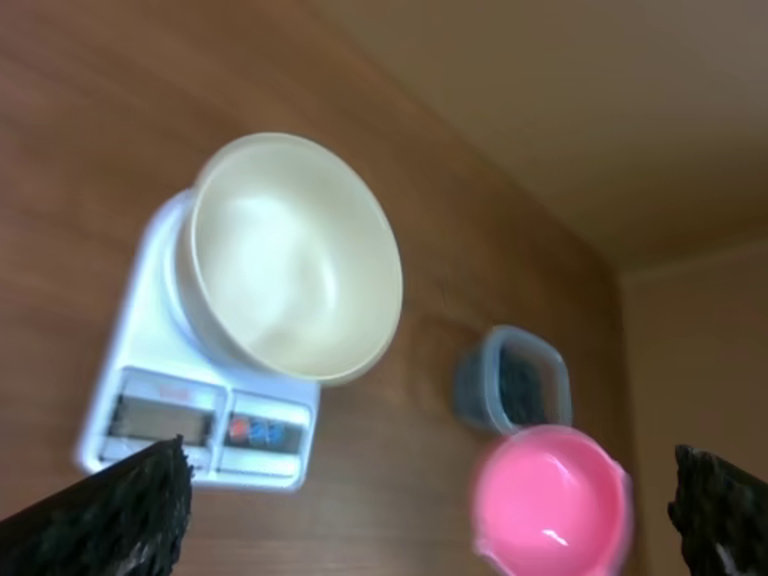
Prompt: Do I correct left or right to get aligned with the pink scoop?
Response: right

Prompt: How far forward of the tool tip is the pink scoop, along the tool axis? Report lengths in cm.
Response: 10.6 centimetres

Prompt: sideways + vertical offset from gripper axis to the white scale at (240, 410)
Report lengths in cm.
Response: left: 14.3 centimetres, down: 16.5 centimetres

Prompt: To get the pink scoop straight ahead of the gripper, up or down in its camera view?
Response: down

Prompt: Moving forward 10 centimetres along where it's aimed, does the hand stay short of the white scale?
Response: yes

